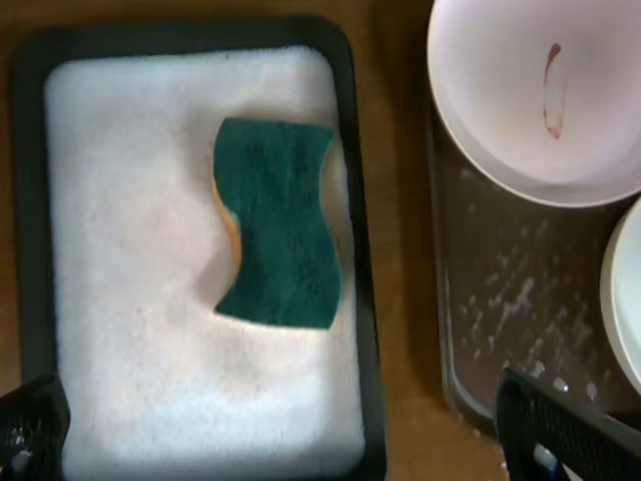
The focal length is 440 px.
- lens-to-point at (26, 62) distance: 24 cm.
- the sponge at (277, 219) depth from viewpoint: 24 cm.
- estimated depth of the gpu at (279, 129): Not in frame.
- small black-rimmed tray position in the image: (31, 201)
